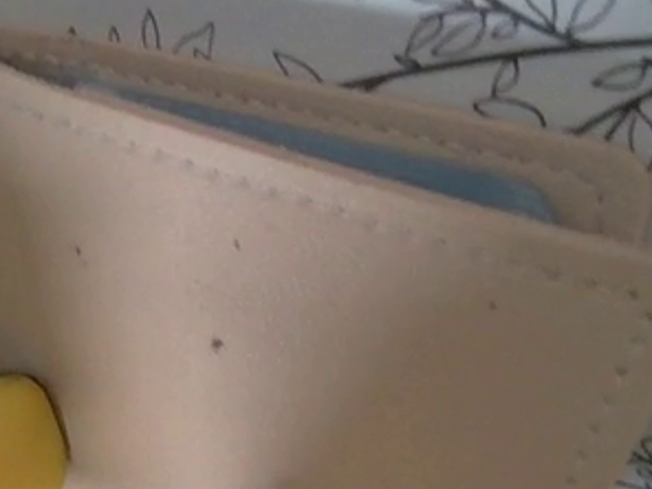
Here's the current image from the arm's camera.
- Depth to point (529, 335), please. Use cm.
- 7.6 centimeters
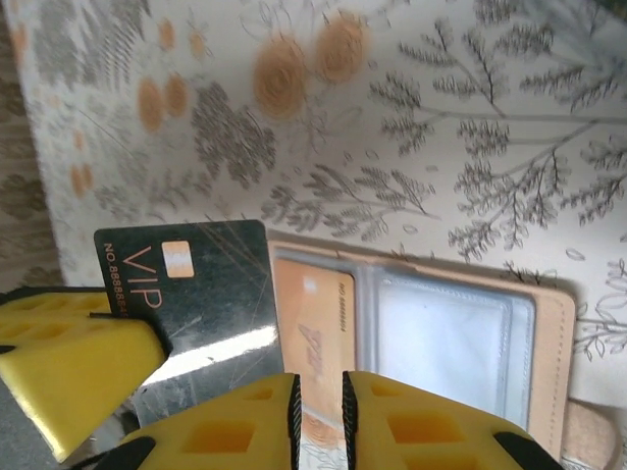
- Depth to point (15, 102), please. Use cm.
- 58.1 centimeters
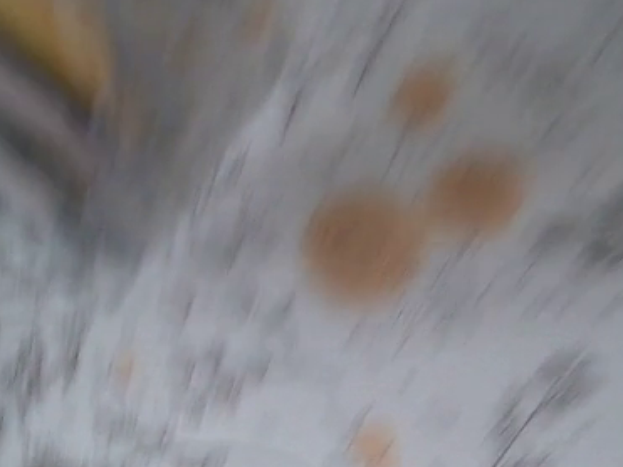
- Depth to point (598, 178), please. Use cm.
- 21.1 centimeters
